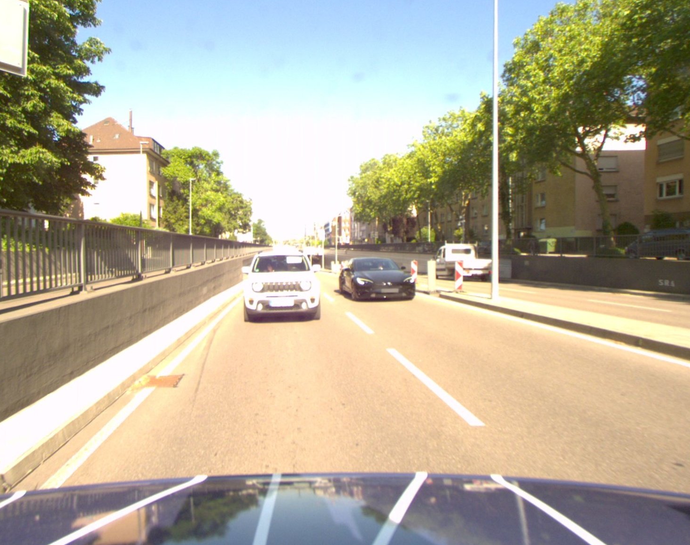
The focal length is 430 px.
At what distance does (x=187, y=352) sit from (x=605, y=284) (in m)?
19.6

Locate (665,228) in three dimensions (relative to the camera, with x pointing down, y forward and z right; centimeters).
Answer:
(-312, 3321, 2126)

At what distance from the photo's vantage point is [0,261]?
3.70 metres

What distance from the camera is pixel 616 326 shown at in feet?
30.3

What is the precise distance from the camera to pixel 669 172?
34874 mm

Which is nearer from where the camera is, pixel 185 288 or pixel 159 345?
pixel 159 345

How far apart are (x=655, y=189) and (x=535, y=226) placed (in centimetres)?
1558

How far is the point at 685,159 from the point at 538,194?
1737 cm

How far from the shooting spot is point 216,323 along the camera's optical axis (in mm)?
10487

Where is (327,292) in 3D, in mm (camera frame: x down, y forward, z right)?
(867, 18958, -992)

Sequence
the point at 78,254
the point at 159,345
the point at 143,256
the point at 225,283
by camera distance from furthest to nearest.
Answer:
the point at 225,283 → the point at 143,256 → the point at 159,345 → the point at 78,254

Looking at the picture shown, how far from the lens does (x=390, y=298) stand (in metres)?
16.0

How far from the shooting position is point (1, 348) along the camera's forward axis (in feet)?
10.6

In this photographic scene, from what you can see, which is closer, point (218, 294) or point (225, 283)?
point (218, 294)

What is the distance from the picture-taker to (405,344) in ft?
26.3

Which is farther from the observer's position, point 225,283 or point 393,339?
point 225,283

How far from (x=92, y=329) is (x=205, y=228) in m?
62.4

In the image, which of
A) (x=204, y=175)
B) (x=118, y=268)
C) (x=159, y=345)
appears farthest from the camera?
(x=204, y=175)

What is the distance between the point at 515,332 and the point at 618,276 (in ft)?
45.4

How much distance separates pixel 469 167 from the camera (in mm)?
42339

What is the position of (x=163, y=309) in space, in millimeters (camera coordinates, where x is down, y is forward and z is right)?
(754, 8159, -3733)

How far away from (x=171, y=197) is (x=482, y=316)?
50333mm

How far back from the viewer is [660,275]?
18.3 meters
